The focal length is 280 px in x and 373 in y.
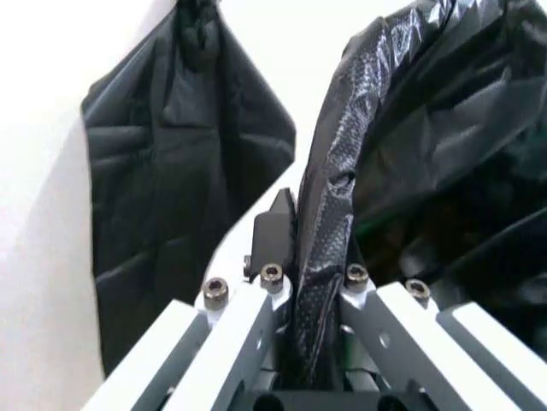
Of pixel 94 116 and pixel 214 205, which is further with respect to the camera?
pixel 214 205

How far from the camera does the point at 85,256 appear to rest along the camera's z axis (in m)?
0.357

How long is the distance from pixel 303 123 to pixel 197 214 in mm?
227

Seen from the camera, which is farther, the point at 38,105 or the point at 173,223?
the point at 173,223

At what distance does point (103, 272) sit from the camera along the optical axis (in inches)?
12.73

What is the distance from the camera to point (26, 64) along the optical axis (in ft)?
0.995

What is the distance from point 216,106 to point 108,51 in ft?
0.468

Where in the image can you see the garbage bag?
(320,257)

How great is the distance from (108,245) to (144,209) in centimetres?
5.3

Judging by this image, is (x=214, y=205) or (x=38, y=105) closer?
(x=38, y=105)

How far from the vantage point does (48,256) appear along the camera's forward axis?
33.6 centimetres

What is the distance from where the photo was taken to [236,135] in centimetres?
40.6

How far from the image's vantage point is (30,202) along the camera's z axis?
321 millimetres

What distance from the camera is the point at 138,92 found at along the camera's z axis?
325 millimetres

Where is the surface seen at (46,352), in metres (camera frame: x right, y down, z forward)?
(-0.286, 0.136, 0.348)

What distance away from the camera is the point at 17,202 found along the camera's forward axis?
31.5 cm

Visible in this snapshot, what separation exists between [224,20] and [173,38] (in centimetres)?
7.3

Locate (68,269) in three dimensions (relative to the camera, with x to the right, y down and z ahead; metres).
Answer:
(-0.258, 0.057, 0.349)
